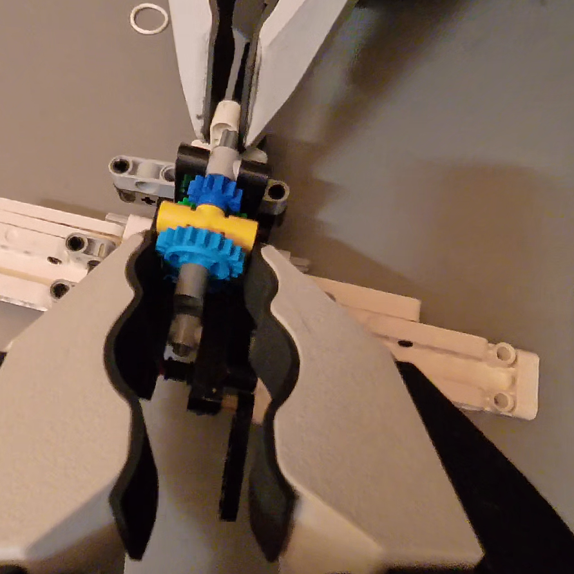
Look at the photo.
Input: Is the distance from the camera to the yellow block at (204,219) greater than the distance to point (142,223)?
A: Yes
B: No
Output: B
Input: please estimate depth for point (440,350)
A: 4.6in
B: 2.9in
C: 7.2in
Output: C
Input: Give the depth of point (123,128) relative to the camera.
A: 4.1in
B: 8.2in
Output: B
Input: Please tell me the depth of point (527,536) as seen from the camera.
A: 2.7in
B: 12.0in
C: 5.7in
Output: A
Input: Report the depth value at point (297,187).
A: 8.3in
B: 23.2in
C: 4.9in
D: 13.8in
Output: A
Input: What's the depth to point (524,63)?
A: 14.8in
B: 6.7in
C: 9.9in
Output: C
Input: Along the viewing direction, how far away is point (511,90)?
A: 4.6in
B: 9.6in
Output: B
